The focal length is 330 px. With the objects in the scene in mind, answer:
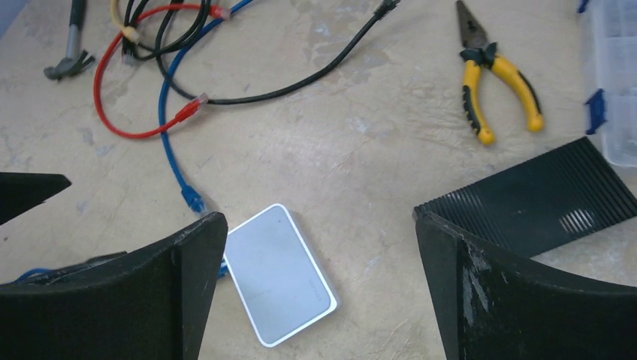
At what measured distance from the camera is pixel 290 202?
1.022ft

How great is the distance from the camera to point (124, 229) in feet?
1.139

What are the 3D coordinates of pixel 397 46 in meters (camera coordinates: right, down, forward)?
(0.076, -0.144, 0.338)

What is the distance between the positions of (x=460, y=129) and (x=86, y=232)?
406 millimetres

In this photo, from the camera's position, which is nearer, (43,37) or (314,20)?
(314,20)

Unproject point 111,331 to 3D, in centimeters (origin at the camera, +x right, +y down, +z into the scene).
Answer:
(-4.5, 3.1, 6.8)

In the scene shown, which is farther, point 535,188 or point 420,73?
point 420,73

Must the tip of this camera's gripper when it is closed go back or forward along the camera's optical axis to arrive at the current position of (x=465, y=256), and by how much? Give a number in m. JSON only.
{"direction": "back", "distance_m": 0.049}

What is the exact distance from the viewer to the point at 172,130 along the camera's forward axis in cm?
37.4

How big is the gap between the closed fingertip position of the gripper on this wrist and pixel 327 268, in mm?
143

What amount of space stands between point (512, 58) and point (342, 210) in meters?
0.214

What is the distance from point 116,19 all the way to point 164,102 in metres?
0.183

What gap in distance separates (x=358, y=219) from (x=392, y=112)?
4.34 inches

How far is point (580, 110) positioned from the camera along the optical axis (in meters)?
0.275

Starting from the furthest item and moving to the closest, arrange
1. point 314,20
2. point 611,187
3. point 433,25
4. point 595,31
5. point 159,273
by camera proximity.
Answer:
point 314,20, point 433,25, point 595,31, point 611,187, point 159,273

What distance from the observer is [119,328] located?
71 millimetres

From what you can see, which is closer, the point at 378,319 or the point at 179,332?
the point at 179,332

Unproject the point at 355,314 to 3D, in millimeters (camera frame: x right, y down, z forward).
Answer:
(25, 107, 267)

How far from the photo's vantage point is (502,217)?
0.785 ft

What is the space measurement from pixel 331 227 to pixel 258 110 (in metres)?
0.155

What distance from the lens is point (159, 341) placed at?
0.087 metres

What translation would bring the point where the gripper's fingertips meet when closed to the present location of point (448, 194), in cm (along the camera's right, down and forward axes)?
(9.9, -1.8, 10.5)

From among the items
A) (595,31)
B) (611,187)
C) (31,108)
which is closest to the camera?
(611,187)

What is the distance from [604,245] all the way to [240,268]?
0.933ft

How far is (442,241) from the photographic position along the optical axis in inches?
4.67

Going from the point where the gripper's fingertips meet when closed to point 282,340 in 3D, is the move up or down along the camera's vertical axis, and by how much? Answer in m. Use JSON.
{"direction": "down", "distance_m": 0.096}

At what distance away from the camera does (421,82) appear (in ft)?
1.045
